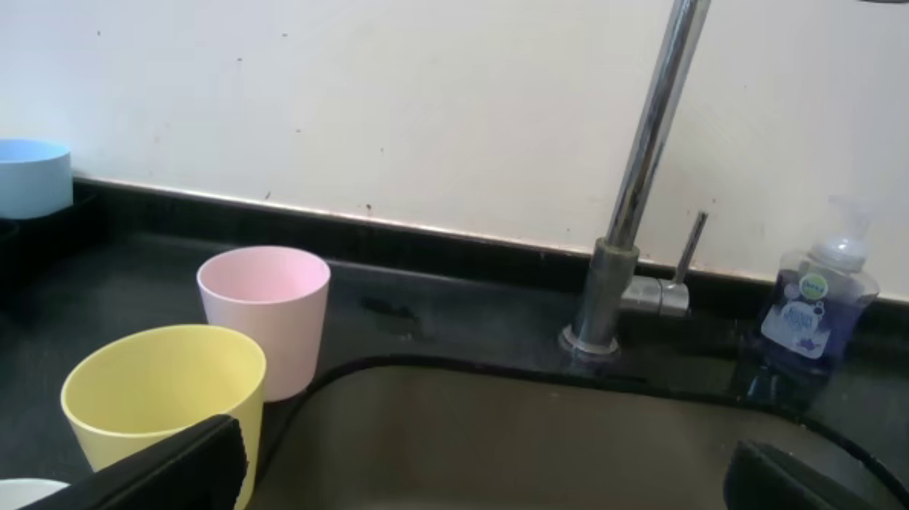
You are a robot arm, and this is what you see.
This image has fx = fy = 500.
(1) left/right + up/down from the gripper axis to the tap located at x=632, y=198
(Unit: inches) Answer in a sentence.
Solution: In the gripper's own frame, pointing the fingers straight at the tap located at x=632, y=198 calls for a shift of 4.2 in to the right and 2.0 in down.
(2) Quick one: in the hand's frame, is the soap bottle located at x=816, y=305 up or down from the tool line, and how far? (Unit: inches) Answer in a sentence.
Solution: For the arm to point straight at the soap bottle located at x=816, y=305, its up/down shift in the gripper frame is 5.9 in down.
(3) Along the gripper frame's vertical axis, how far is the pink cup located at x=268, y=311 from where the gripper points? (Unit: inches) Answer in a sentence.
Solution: The TCP, moving up or down in the end effector's frame to center on the pink cup located at x=268, y=311, needs to go 2.9 in down.
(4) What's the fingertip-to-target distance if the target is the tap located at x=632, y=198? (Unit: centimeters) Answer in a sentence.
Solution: From the end effector fingertips to the tap located at x=632, y=198 it is 32.0 cm.
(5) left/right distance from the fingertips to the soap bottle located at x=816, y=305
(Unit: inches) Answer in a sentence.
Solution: The lateral offset of the soap bottle located at x=816, y=305 from the gripper fingertips is 11.2 in to the right.
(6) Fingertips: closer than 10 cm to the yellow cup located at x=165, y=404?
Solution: No.
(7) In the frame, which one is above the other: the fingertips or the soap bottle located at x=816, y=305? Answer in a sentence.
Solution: In the frame, the soap bottle located at x=816, y=305 is above the fingertips.
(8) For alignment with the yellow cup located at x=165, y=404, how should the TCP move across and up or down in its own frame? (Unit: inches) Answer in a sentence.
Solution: The alignment correction needed for the yellow cup located at x=165, y=404 in gripper coordinates is 6.4 in to the left and 3.8 in down.
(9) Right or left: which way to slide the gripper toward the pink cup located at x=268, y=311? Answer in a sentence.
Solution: To grasp the pink cup located at x=268, y=311, the jaws have to slide left.
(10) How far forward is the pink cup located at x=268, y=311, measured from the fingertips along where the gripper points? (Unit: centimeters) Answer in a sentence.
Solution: The along-axis distance from the fingertips to the pink cup located at x=268, y=311 works out to 16.7 cm.
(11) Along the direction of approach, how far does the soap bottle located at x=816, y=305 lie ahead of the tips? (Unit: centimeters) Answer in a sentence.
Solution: The approach-axis offset between the TCP and the soap bottle located at x=816, y=305 is 30.7 cm.
